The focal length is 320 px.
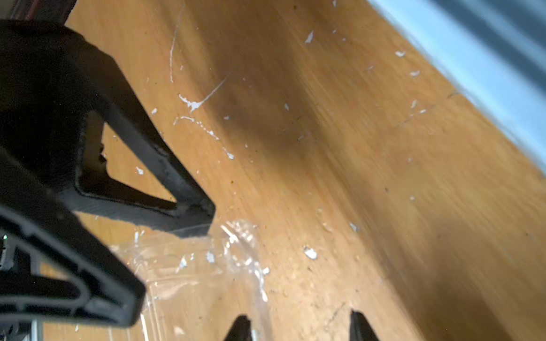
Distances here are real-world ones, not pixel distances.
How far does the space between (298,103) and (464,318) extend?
11.2 centimetres

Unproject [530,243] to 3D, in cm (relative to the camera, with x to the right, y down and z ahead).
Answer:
(8.3, 2.2, 9.9)

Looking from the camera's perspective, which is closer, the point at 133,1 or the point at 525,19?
the point at 525,19

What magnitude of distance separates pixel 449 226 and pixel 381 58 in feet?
0.242

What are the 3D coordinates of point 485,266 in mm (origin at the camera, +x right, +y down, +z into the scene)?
(73, 30, 106)

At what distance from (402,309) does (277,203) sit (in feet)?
0.239

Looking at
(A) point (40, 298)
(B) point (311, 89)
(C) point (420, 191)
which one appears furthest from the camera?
(B) point (311, 89)

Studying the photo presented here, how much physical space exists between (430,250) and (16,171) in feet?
0.432

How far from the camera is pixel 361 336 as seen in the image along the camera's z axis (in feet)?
0.273

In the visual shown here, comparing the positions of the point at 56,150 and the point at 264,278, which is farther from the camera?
the point at 264,278

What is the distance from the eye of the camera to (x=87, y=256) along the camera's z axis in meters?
0.084

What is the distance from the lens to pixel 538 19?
0.345 ft

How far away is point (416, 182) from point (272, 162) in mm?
75

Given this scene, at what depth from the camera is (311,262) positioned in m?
0.148

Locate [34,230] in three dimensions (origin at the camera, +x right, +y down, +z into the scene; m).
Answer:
(-0.059, 0.014, 0.081)

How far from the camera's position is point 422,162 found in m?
0.123

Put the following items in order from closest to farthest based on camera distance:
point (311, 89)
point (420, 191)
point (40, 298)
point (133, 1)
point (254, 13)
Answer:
1. point (40, 298)
2. point (420, 191)
3. point (311, 89)
4. point (254, 13)
5. point (133, 1)

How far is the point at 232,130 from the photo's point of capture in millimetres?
195

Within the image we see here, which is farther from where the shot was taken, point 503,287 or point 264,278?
point 264,278

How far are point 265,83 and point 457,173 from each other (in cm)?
11.1

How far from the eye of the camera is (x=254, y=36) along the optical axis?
7.74 inches

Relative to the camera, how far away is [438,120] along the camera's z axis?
0.399 feet

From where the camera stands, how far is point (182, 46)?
24.6 centimetres
